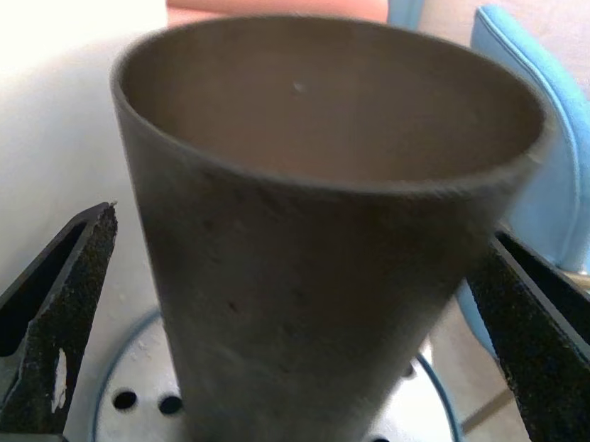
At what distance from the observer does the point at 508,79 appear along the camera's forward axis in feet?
0.329

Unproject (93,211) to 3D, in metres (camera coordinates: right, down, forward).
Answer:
(-0.055, -0.003, 0.120)

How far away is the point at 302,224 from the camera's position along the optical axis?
67 millimetres

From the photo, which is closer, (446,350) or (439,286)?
(439,286)

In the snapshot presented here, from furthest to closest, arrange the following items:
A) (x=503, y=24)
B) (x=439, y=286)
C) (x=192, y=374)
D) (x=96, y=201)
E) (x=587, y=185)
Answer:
1. (x=503, y=24)
2. (x=587, y=185)
3. (x=96, y=201)
4. (x=192, y=374)
5. (x=439, y=286)

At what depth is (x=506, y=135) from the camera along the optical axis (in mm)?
98

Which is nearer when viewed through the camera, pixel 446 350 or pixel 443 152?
pixel 443 152

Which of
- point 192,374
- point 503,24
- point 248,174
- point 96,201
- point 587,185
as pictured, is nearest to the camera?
point 248,174

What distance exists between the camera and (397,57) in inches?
4.77

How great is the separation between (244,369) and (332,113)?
0.074 m

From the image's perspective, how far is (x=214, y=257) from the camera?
0.254 ft

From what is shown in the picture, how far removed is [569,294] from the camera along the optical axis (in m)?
0.098

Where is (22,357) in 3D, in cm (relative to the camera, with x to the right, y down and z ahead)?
(-4.5, 2.3, 7.1)

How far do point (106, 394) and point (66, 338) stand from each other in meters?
0.078

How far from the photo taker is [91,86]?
12.5 centimetres

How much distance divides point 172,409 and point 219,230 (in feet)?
0.357

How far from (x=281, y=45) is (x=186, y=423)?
119 mm

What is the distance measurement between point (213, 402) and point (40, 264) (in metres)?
0.053

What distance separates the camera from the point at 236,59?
120mm

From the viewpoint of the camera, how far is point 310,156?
0.448 feet

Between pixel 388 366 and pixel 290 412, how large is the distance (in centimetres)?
2.5

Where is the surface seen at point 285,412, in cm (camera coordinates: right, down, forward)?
(-0.2, 4.4, 10.5)

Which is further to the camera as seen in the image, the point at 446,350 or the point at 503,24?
the point at 446,350
